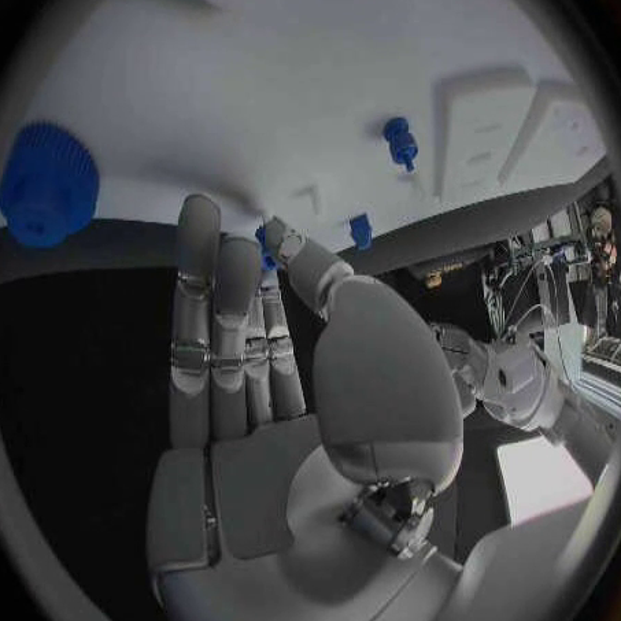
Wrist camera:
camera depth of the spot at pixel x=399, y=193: 13.5 cm
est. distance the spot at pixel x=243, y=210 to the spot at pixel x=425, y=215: 19.6 cm
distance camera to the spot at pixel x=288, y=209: 13.3 cm
